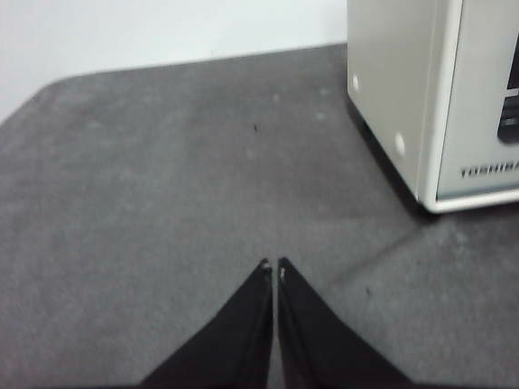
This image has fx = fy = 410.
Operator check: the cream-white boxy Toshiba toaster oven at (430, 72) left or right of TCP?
Looks like right.
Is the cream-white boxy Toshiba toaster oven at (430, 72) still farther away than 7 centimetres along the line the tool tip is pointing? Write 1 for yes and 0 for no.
1
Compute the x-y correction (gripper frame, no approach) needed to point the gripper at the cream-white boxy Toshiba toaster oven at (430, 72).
Move the gripper 8.6 centimetres to the right and 4.4 centimetres up.
